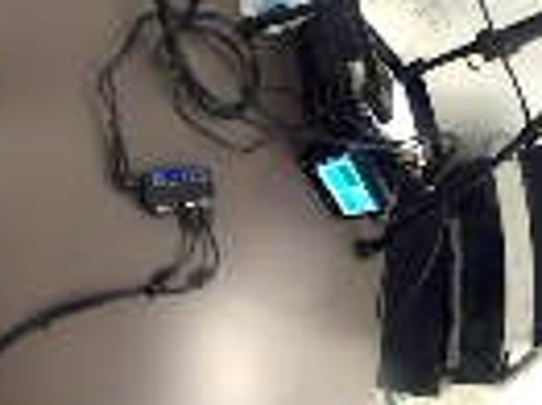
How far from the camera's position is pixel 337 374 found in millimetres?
479

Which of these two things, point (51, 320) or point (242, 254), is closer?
point (51, 320)

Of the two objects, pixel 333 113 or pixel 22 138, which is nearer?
pixel 22 138

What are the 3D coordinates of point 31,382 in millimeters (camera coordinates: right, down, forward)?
(-189, 162, 188)

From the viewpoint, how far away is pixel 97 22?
304 millimetres

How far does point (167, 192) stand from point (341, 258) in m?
0.331

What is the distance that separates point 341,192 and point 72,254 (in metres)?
0.388

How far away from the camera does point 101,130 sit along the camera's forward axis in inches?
11.29

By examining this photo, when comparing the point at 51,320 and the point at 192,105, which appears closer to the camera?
the point at 51,320

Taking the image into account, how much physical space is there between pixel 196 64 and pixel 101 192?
0.234 m

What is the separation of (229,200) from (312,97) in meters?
0.260

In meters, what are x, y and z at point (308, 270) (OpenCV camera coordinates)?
(0.056, 0.097, 0.466)

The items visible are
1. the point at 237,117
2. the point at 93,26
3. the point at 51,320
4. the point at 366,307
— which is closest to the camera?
the point at 51,320

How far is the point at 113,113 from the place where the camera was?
0.279 m

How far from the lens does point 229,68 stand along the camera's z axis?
44.6 cm

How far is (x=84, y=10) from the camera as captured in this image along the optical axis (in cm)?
29.5

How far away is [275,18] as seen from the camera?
467 millimetres

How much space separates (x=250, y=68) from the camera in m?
0.476

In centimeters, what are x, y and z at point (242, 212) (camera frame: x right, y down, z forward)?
(-3.5, 1.3, 39.7)

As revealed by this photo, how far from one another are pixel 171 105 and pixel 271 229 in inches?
8.11

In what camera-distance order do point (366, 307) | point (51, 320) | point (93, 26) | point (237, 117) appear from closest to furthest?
point (51, 320)
point (93, 26)
point (237, 117)
point (366, 307)

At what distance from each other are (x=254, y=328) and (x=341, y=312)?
7.46 inches

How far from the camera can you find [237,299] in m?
0.366
